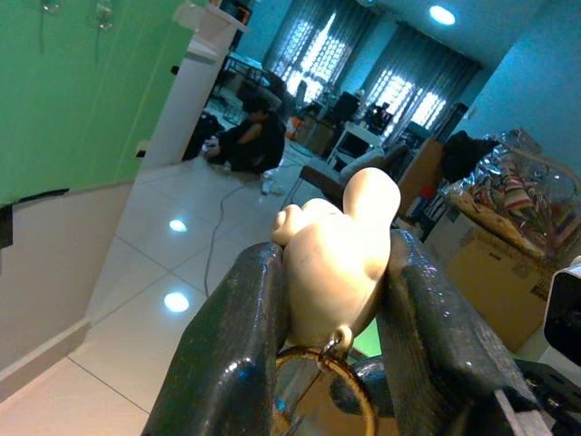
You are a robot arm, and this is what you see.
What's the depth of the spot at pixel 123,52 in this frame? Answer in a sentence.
The camera is 57.8 centimetres from the spot at pixel 123,52.

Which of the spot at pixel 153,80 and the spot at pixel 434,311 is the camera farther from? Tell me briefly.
The spot at pixel 153,80, I'd say.

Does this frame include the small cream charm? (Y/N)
Y

